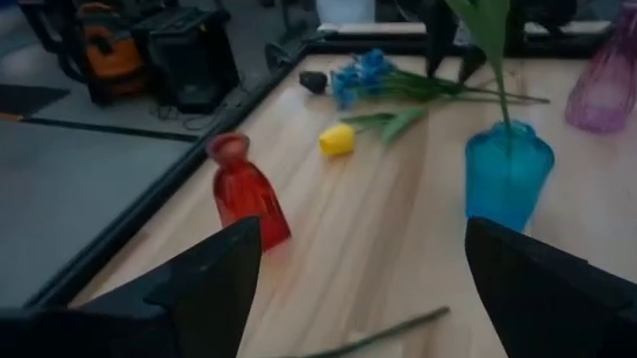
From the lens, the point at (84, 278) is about 36.0 cm away.
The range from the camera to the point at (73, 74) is 278.3 cm.
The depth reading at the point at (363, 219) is 37.8 cm.
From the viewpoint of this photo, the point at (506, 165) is 28.8 cm away.
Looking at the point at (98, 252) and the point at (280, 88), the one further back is the point at (280, 88).
